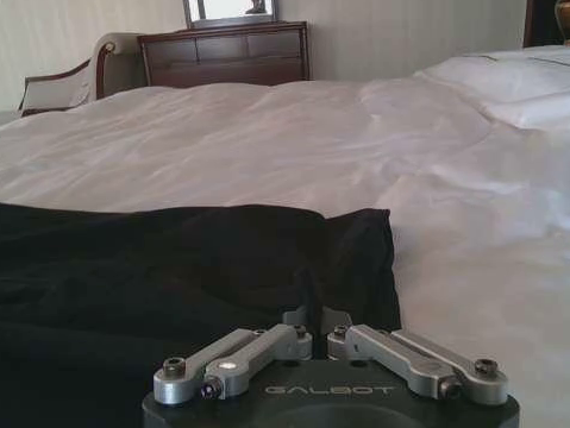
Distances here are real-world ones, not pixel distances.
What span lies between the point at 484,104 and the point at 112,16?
3419 mm

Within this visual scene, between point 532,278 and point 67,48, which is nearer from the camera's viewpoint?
point 532,278

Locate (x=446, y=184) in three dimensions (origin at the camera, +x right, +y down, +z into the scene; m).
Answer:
(0.169, -0.030, 0.484)

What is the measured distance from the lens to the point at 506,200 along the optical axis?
17.25 inches

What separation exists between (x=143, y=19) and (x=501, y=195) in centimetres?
370.5

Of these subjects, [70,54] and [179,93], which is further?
[70,54]

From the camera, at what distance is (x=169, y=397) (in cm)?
12.1

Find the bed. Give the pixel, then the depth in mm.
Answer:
[415, 150], 635 mm

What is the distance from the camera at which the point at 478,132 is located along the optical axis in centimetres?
71.4

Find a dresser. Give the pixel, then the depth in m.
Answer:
(223, 52), 3.159 m

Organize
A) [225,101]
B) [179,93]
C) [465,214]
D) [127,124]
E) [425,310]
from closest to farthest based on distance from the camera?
[425,310], [465,214], [127,124], [225,101], [179,93]

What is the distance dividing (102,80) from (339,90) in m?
2.249

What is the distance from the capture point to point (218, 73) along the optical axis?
3.205 m

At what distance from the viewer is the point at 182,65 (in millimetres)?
3217

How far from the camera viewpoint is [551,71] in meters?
0.816

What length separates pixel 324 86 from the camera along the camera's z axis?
1442 mm

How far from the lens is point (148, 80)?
328.9 cm

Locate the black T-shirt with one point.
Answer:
[130,281]

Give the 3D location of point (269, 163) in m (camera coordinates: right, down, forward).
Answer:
(-0.021, -0.069, 0.642)

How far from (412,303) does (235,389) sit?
20.9 cm
